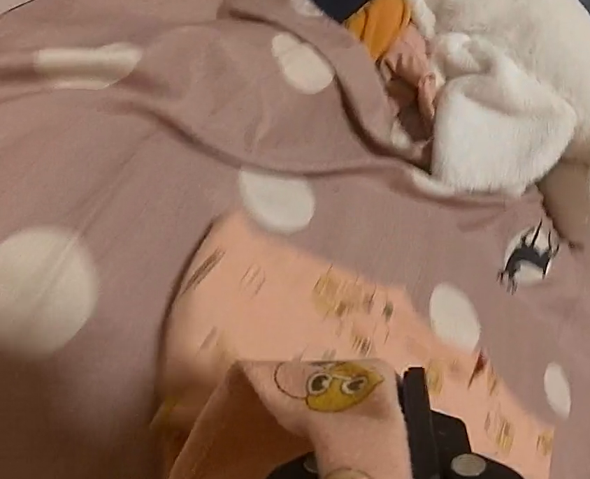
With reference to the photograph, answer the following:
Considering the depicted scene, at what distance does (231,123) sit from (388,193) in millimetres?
170

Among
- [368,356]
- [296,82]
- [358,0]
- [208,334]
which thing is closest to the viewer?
[208,334]

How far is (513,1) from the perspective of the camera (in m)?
0.374

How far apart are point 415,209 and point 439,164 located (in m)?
0.055

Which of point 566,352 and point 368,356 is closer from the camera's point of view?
point 368,356

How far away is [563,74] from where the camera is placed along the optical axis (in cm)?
37.3

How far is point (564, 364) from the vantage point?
0.447 m

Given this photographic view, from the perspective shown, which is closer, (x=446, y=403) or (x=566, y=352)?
(x=446, y=403)

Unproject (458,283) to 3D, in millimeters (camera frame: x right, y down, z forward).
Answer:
(160, 43, 398)

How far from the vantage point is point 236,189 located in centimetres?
29.6

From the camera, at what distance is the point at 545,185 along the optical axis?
485 millimetres

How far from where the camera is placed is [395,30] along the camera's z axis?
16.17 inches

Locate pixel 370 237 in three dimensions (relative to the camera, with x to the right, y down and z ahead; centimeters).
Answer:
(6.2, -0.2, 35.4)

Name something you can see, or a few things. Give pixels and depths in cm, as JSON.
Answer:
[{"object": "white plush robe", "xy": [505, 46], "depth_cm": 38.4}]

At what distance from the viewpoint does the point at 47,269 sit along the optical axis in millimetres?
190

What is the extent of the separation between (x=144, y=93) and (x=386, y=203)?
9.19 inches

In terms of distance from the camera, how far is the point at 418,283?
362 mm

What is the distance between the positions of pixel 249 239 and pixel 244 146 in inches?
2.96
